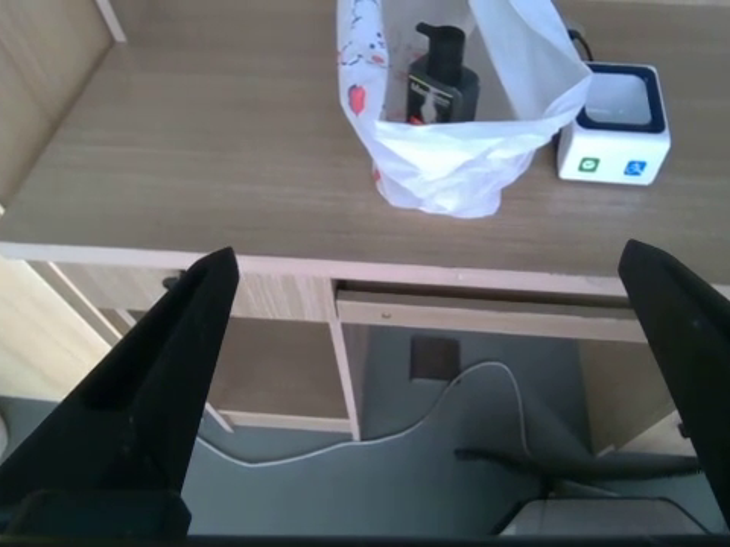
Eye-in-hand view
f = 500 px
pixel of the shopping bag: (457,105)
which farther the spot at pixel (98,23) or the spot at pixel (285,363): The spot at pixel (285,363)
